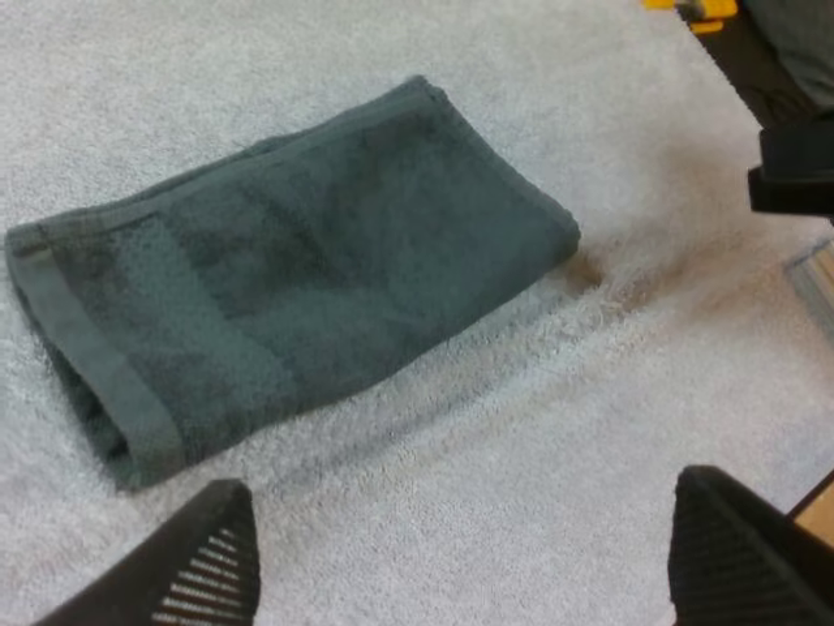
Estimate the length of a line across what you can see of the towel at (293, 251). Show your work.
Actual size ≈ 14.2 cm
Opposite edges: (247, 148), (356, 391)
Size in the image = √((356 − 247)² + (391 − 148)²) = 266 px
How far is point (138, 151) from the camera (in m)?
0.391
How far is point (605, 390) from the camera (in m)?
0.451
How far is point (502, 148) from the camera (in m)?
0.499
